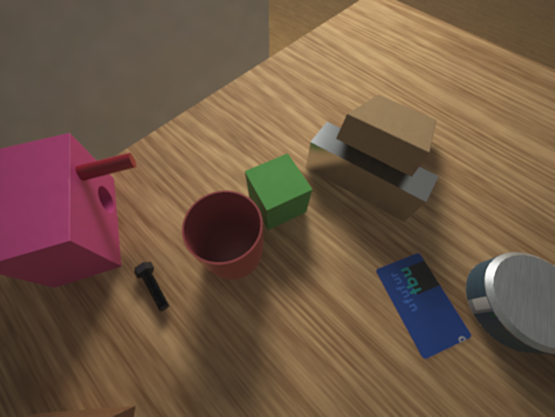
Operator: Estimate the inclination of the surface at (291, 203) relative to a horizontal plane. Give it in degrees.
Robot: roughly 89 deg
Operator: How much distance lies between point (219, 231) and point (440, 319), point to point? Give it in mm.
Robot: roughly 235 mm
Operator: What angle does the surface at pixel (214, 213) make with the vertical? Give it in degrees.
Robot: roughly 2 deg
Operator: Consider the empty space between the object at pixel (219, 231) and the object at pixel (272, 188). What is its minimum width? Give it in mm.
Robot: roughly 10 mm
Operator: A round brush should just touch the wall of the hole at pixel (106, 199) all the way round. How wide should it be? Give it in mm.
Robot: roughly 30 mm
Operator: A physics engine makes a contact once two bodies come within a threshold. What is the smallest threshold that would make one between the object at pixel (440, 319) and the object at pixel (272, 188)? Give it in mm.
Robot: roughly 96 mm
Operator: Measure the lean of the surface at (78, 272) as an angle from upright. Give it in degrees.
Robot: roughly 0 deg
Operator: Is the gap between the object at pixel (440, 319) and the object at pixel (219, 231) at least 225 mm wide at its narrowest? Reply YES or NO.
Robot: NO
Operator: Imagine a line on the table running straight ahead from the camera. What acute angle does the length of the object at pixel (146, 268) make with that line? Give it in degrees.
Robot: roughly 39 deg
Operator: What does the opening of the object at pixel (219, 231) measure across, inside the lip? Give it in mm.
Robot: roughly 62 mm
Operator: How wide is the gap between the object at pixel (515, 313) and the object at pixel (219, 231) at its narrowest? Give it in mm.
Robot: roughly 203 mm
